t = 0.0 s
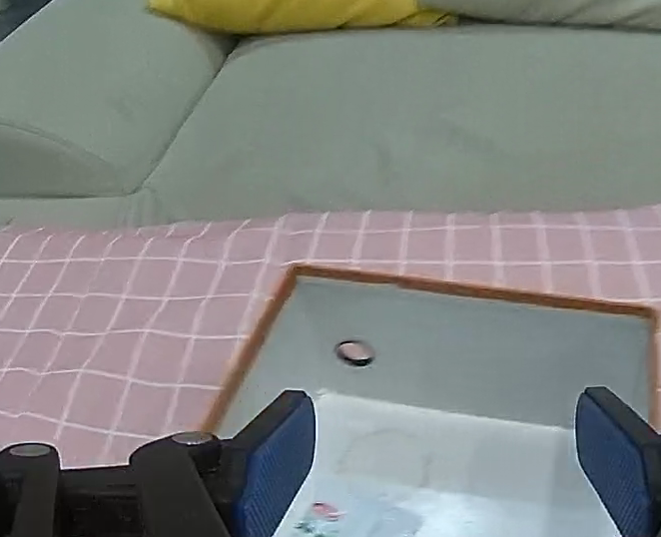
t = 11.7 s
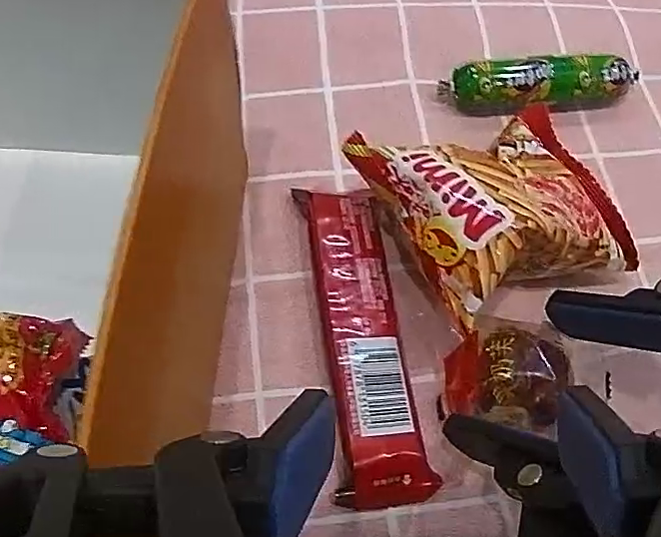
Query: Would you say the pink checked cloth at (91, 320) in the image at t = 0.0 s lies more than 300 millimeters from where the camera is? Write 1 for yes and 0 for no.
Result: 1
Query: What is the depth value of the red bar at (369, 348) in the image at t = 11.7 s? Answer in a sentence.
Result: The camera is 247 millimeters from the red bar at (369, 348) in the image at t = 11.7 s.
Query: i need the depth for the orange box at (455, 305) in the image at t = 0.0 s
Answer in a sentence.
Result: The orange box at (455, 305) in the image at t = 0.0 s sits about 408 millimeters away.
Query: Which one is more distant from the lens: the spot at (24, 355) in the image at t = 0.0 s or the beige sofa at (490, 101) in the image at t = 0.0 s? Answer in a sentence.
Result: The more distant is the beige sofa at (490, 101) in the image at t = 0.0 s.
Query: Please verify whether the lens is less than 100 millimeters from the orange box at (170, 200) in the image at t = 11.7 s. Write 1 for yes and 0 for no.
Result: 0
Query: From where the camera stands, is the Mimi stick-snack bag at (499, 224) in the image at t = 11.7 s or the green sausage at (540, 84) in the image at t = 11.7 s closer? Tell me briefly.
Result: Should be the Mimi stick-snack bag.
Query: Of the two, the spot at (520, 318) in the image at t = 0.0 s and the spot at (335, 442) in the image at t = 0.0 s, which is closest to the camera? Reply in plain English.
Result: The spot at (520, 318) in the image at t = 0.0 s, I think.
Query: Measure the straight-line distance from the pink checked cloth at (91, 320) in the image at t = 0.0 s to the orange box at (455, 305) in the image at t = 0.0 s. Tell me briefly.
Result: Roughly 308 millimeters.
